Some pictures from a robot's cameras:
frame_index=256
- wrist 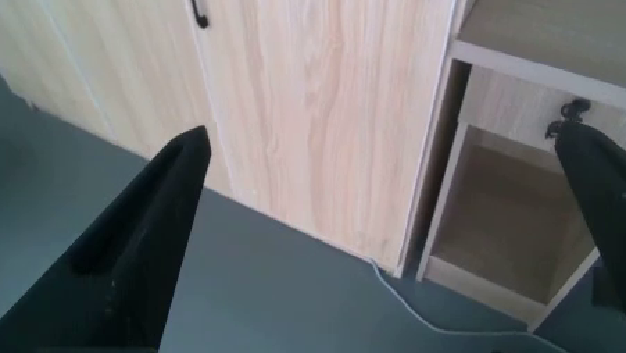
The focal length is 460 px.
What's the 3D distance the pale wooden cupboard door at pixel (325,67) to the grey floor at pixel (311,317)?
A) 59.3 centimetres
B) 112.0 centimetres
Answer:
A
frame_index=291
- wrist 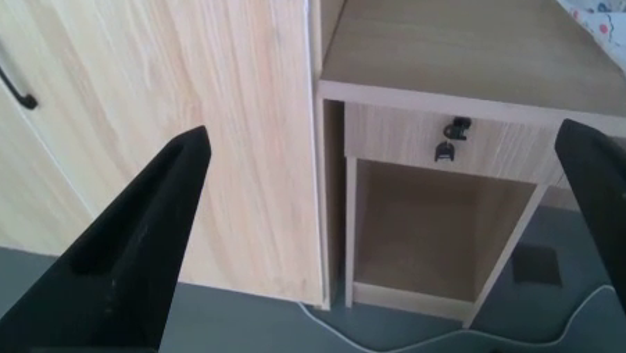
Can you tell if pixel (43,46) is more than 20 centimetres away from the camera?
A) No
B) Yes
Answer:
B
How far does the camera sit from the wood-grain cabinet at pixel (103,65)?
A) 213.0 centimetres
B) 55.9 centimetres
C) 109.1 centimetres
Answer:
B
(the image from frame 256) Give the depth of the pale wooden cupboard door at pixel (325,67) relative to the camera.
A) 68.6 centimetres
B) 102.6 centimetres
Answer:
A
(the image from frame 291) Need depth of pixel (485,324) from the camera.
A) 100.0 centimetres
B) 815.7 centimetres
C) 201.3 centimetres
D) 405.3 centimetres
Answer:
A
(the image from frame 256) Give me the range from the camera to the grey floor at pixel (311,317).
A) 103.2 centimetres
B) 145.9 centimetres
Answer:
A
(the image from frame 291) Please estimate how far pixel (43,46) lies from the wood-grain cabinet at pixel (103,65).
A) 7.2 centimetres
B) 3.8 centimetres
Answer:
A
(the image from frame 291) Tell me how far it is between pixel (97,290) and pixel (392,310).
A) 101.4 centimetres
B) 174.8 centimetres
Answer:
A
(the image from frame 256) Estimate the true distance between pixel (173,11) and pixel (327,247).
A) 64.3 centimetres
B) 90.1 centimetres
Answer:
A
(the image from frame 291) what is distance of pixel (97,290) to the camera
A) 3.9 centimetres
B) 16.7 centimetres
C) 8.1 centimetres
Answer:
C
